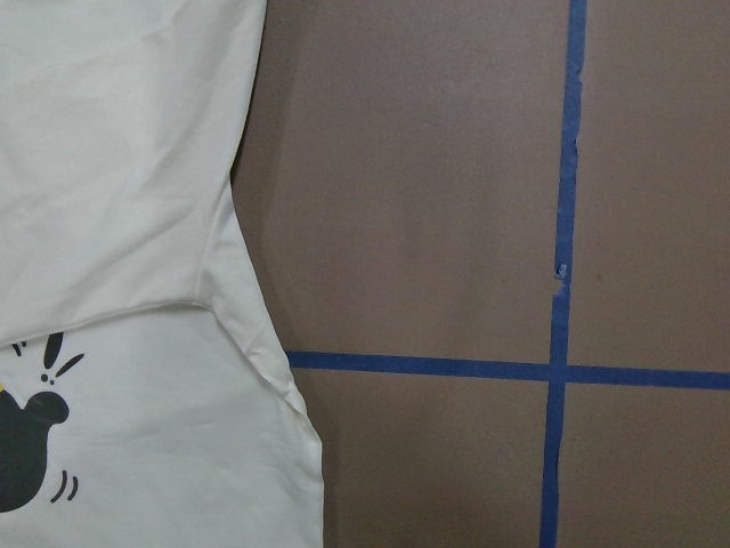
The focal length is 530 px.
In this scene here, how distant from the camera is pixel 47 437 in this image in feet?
1.04

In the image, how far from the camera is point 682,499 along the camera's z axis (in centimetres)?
30.6

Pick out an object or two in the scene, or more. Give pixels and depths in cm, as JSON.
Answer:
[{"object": "cloth", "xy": [115, 171], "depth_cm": 31.9}]

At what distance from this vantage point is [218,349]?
0.31 metres

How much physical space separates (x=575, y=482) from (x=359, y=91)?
0.26 metres

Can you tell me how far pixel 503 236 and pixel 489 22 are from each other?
12.7 centimetres

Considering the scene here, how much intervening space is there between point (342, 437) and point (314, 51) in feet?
0.76

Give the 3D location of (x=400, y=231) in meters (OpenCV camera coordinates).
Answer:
(0.020, -0.024, 0.312)

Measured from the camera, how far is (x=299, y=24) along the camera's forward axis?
12.43 inches

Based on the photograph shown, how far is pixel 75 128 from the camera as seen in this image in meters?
0.32

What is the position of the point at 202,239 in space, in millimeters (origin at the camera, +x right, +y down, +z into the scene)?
(-98, -20, 315)

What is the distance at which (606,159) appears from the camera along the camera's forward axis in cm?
30.7

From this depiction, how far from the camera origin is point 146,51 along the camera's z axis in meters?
0.32

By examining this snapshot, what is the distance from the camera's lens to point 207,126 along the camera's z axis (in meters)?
0.32

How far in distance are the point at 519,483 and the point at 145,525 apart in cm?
22.4
